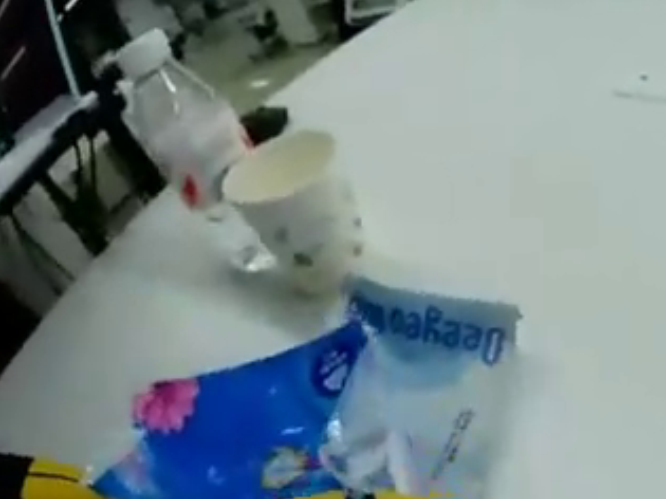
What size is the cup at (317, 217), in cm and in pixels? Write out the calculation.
Real span ≈ 9.1 cm
Endpoints: (261, 146), (354, 263)
Span in pixels = √((354 − 261)² + (263 − 146)²) = 149 px
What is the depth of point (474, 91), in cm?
39.4
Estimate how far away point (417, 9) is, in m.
0.706
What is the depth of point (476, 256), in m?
0.249
